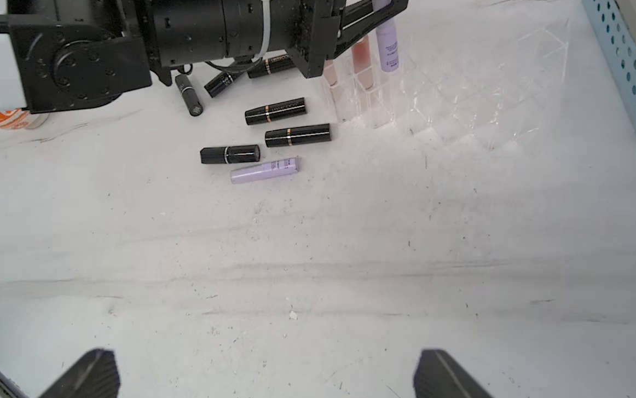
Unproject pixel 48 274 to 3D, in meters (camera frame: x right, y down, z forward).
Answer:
(-0.349, 0.091, 0.440)

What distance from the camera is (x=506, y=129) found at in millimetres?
406

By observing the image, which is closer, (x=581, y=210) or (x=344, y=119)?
(x=581, y=210)

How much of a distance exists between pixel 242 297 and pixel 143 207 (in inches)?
7.24

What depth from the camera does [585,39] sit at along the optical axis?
0.43 m

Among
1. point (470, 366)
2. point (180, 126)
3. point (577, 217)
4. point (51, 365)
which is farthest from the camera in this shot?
point (180, 126)

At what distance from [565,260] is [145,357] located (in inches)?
15.78

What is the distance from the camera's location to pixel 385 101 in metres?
0.45

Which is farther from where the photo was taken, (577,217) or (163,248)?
(163,248)

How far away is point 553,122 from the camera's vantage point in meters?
0.40

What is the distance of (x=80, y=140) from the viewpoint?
530mm

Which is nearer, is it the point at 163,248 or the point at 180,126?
the point at 163,248

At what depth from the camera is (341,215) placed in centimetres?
40.2

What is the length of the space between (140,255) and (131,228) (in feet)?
0.14

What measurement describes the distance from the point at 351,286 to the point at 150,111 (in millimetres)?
383

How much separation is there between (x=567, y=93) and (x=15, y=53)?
48.1cm

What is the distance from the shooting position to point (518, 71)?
431 mm

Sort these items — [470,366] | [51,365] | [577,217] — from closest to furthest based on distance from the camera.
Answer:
[470,366], [577,217], [51,365]

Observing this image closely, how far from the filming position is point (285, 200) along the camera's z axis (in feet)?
1.38

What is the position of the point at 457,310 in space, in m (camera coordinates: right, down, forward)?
(0.116, 0.087, 0.348)

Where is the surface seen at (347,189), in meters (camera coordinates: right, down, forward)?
(0.029, -0.011, 0.411)

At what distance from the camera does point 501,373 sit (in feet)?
1.07

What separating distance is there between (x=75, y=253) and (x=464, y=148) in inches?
18.94
